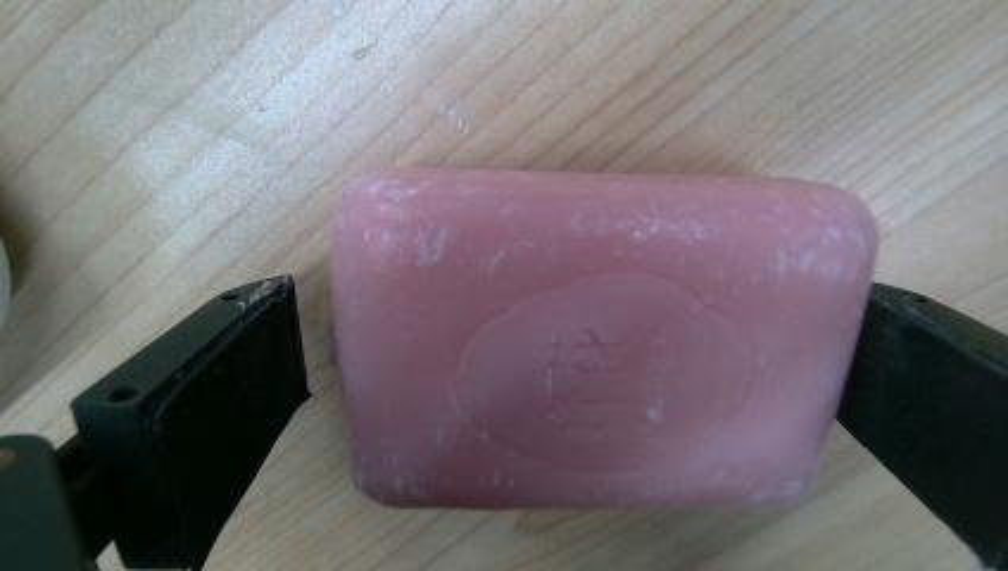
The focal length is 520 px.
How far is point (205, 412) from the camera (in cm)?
6.3
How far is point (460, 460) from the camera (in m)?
0.07
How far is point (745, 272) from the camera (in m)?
0.06
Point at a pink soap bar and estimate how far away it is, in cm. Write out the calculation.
Position in the image: (600, 322)
Edges: (338, 339), (854, 339)
Size in pixels = 854 - 338 = 516 px
Actual size ≈ 6.5 cm
Distance = focal length × actual size / size in pixels = 520 × 6.5 / 516 = 6.6 cm
